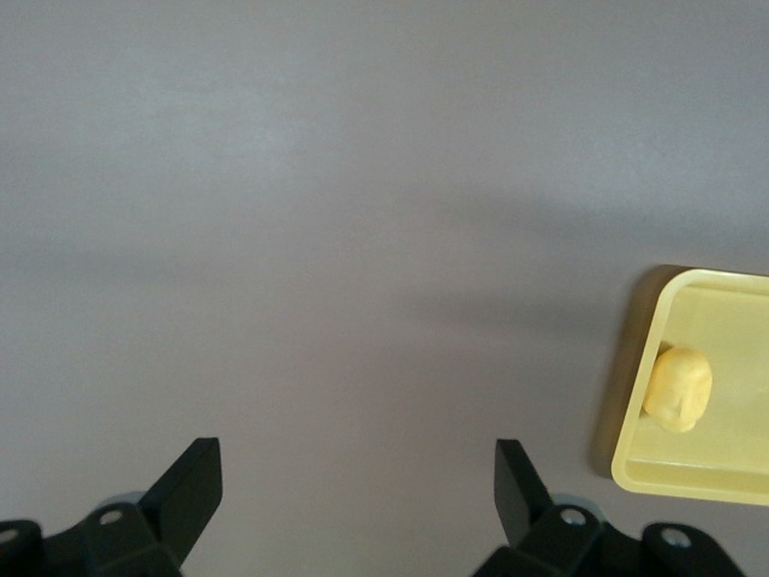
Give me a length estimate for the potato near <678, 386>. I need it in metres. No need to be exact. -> 0.09
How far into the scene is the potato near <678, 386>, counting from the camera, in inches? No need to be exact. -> 18
